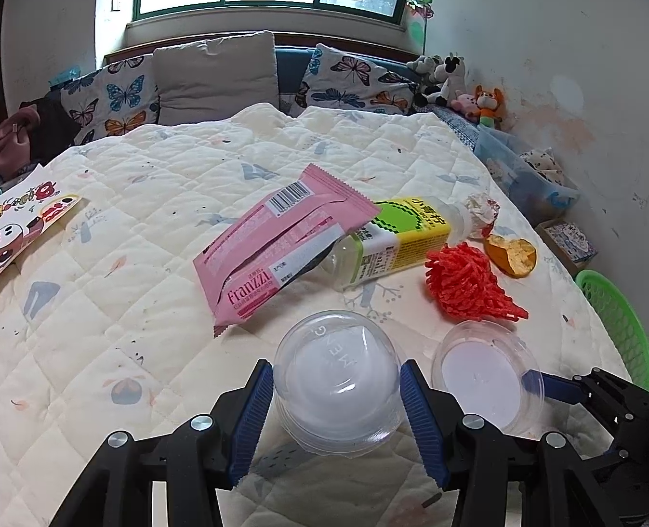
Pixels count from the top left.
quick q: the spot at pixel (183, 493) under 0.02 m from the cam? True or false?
false
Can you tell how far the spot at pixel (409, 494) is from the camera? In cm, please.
12.9 cm
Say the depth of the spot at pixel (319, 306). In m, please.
0.215 m
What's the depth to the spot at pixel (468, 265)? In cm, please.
19.4 cm
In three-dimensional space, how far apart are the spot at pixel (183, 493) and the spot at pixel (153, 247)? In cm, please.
23.8 cm
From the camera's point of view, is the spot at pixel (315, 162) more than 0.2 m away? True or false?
true
